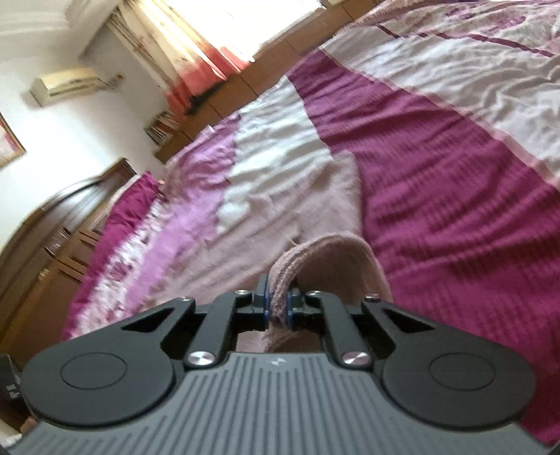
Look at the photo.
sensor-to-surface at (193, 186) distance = 99.6 centimetres
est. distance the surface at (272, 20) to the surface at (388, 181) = 287.6 centimetres
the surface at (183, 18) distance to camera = 191.2 centimetres
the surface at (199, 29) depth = 200.1 centimetres
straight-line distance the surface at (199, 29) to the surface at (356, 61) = 215.9 centimetres
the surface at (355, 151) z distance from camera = 36.5 centimetres
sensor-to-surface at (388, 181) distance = 27.8 centimetres
